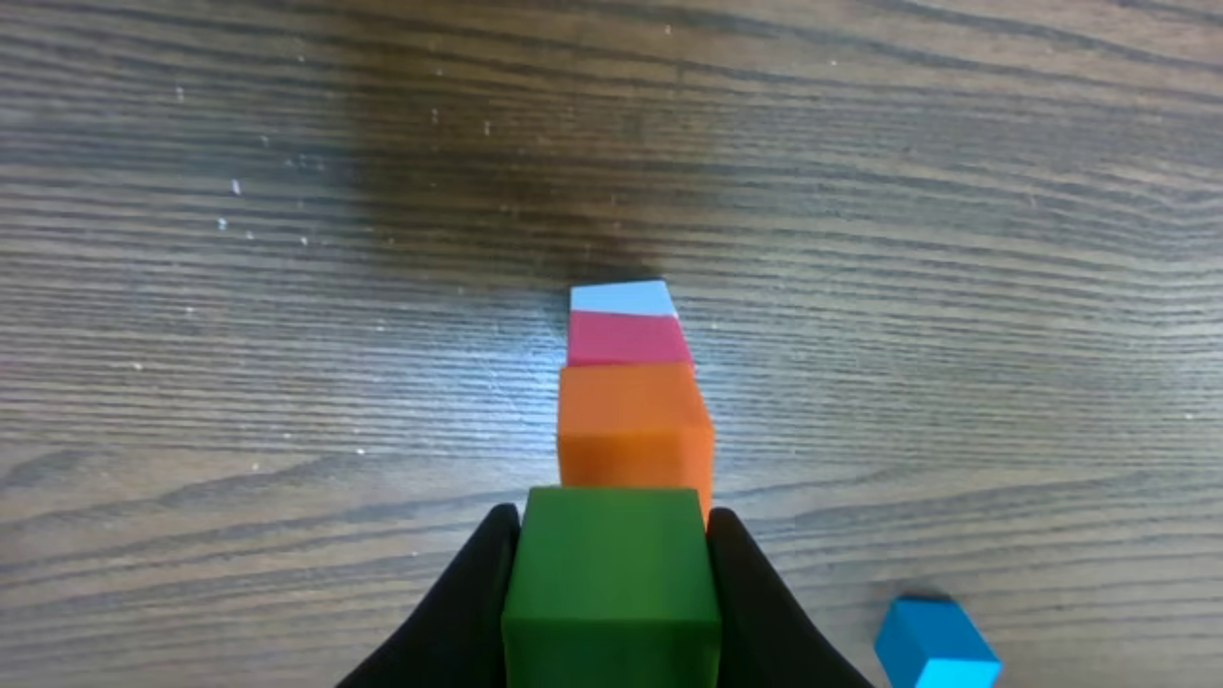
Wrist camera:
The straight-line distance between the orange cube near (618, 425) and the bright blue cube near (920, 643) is 16.4 centimetres.
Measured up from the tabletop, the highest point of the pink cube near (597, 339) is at 4.7 centimetres.
